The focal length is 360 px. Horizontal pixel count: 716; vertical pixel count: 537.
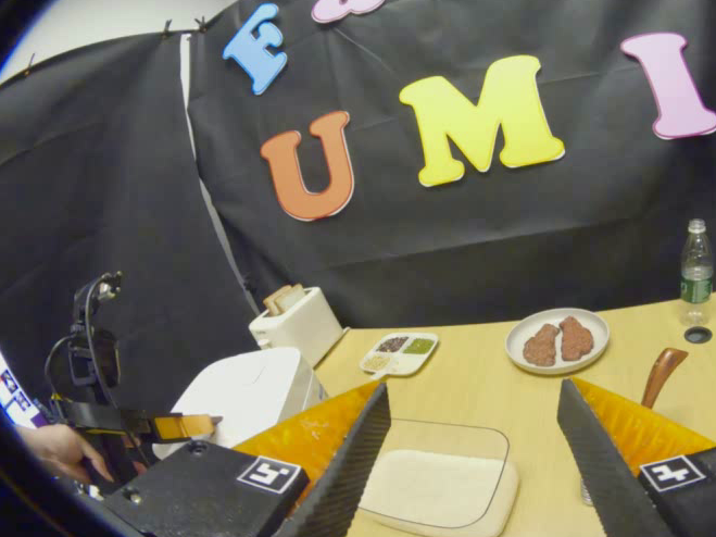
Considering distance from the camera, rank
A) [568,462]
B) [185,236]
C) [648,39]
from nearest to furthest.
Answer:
[568,462] < [648,39] < [185,236]

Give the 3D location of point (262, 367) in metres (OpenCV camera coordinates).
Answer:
(-0.165, 0.178, 0.536)

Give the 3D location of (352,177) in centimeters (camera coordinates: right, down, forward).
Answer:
(-2.4, -27.1, 91.3)

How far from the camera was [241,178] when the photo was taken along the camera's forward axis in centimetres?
106.5

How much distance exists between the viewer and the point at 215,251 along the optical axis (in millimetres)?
1060

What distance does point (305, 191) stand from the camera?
0.988m

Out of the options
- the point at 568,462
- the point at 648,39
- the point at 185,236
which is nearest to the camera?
the point at 568,462

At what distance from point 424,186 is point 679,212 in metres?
0.625

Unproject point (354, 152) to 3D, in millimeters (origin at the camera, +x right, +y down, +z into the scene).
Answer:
(-23, -344, 888)

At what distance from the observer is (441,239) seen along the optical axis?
84.3 centimetres

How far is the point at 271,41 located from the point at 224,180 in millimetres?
529

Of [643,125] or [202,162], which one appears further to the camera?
[202,162]

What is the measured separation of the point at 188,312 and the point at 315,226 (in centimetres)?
53.6

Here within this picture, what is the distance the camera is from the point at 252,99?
96.8 centimetres

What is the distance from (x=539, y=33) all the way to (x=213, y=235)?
111.7 cm

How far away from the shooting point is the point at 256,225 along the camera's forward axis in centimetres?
109.2

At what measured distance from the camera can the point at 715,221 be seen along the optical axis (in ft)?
1.513

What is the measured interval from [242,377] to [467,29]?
3.194 ft

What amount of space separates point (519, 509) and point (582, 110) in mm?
855

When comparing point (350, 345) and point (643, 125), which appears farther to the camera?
point (350, 345)

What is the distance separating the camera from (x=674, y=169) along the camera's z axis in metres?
0.490

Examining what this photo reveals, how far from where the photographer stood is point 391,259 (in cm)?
92.8

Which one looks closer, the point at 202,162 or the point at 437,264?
the point at 437,264
